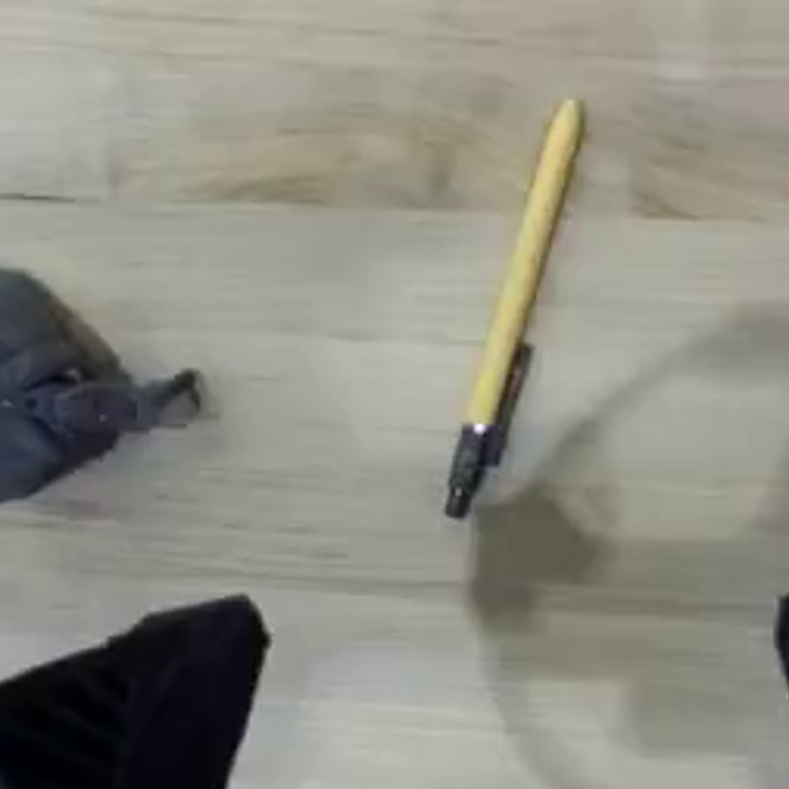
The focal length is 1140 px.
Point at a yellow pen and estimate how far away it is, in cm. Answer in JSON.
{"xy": [522, 310], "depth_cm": 38.7}
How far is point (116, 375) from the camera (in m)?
0.410
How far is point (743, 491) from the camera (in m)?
0.390
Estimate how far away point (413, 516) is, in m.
0.404
